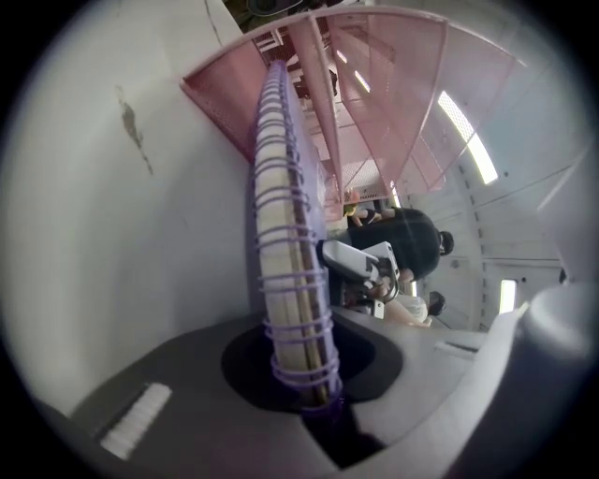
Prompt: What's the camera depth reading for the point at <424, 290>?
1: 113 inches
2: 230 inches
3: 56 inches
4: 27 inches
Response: 1

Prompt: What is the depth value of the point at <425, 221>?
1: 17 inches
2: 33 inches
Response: 2

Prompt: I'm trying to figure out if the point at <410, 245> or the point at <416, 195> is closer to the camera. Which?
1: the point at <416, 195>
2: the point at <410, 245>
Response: 2

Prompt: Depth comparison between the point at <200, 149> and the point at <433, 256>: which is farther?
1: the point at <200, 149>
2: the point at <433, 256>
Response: 2

